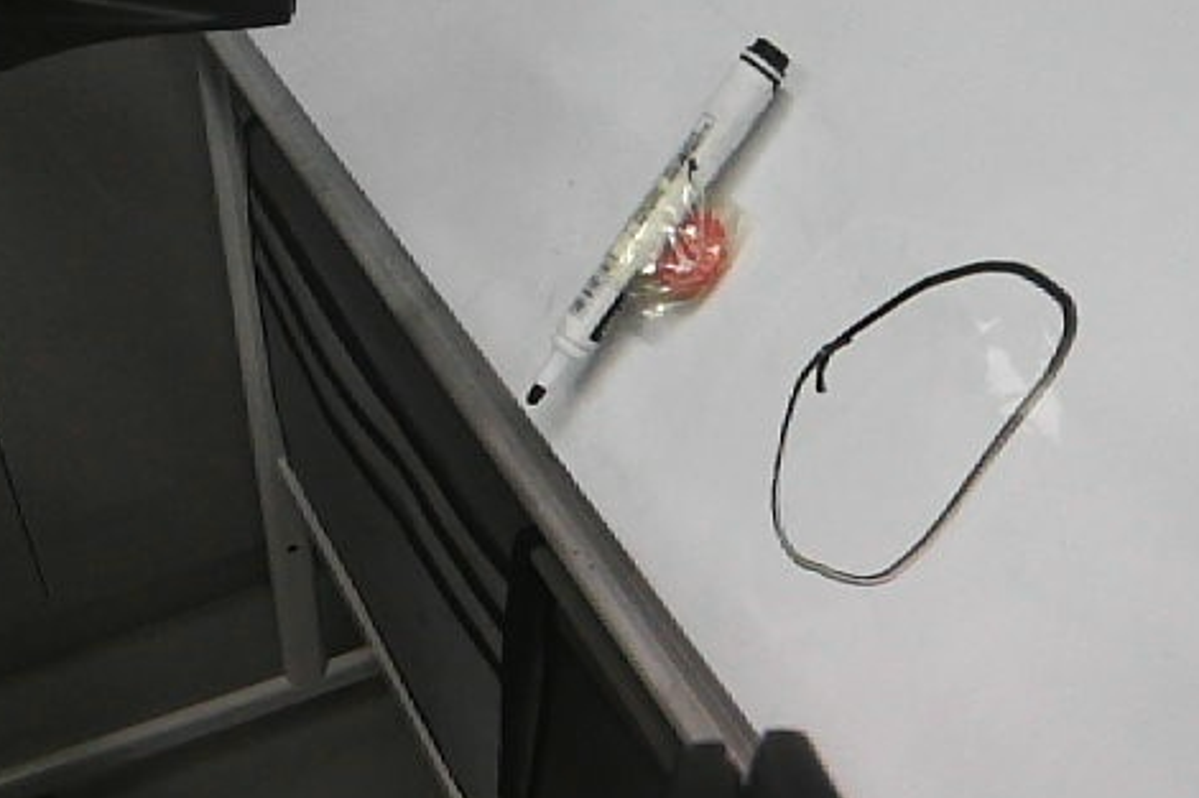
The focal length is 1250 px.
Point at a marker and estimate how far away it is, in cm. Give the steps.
Location: (735, 105)
Opposite edges: (525, 401), (777, 48)
Apparent size = √((777 - 525)² + (401 - 48)²) = 434 px
Physical size ≈ 13.8 cm
Depth = focal length × physical size / apparent size = 1250 × 13.8 / 434 = 39.7 cm
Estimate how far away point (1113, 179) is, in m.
0.326
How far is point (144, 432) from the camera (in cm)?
118.9
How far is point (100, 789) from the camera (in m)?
1.269
